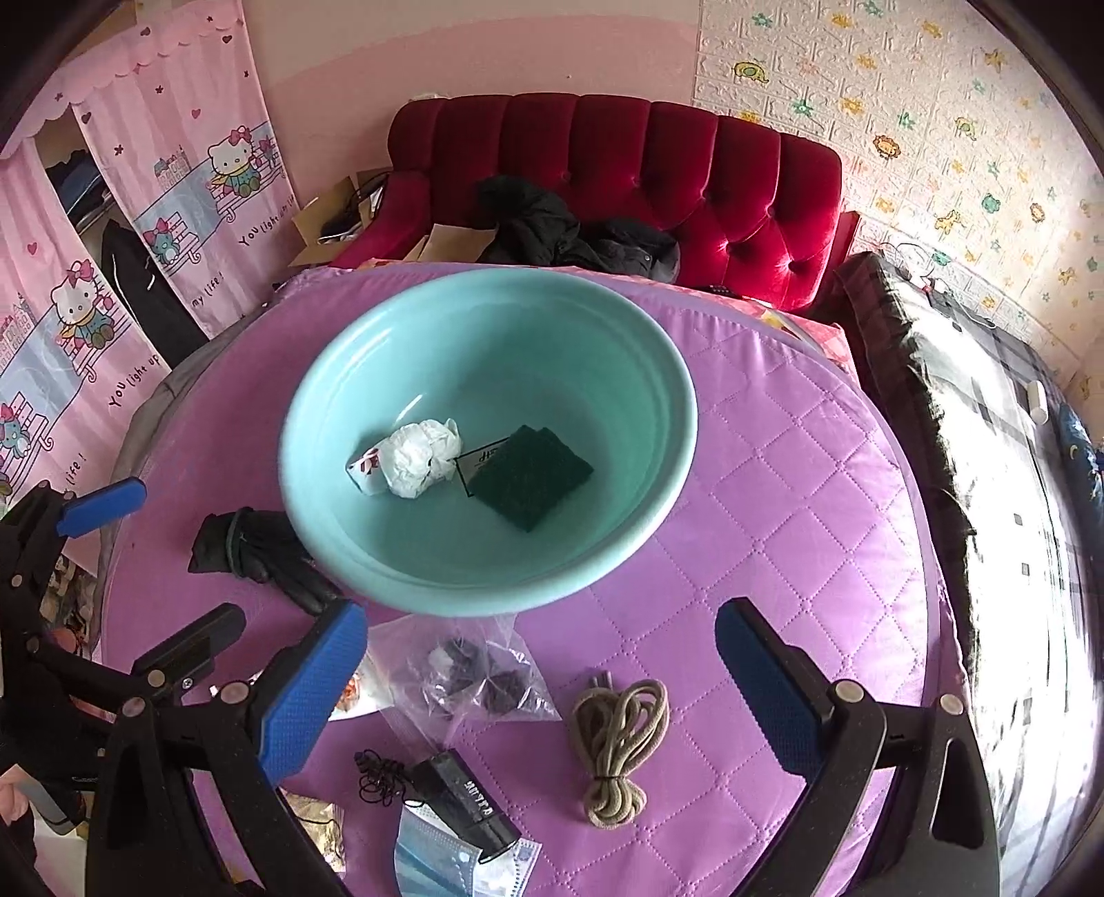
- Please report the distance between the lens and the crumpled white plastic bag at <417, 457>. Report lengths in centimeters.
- 29.1 cm
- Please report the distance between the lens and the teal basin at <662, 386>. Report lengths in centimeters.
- 26.4 cm
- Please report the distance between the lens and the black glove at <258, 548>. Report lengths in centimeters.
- 27.6 cm
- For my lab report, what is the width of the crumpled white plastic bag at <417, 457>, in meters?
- 0.063 m
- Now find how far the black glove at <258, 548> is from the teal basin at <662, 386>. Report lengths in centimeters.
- 32.2 cm
